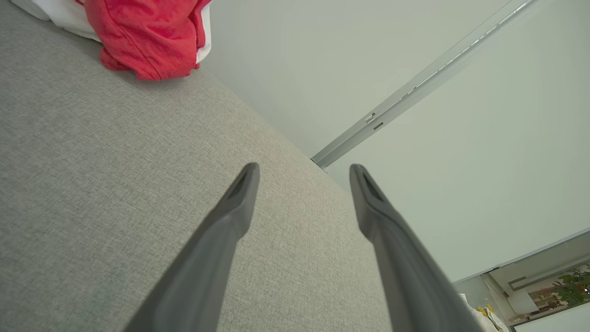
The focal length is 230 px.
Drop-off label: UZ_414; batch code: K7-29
Q1. Roughly how far is the point at (147,36) from pixel (193,79) in the actual scene in mm? Reply in plain English.
A1. The actual distance between the point at (147,36) and pixel (193,79) is close to 120 mm.

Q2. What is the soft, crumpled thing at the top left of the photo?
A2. It is a piece of red fabric with some white fabric beside it.

Q3. Pixel (374,100) is how far from the camera in mm? Reply in plain English.
A3. Relative to the camera, pixel (374,100) sits at a depth of 690 mm.

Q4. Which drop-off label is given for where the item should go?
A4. The drop-off label is UZ_414.

Q5. I need to know: is the point at (147,36) over 500 mm from the camera?
A5. nope

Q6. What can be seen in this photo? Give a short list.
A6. red and white cloth, grey textured surface, white panels, gripper fingers

Q7. How far is pixel (77,85) from me, looking through this camera in mm? Reply in plain English.
A7. In this image, the depth of pixel (77,85) is roughly 196 mm.

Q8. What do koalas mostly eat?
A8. eucalyptus leaves

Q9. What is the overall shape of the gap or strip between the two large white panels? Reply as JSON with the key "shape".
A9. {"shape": "long and straight"}

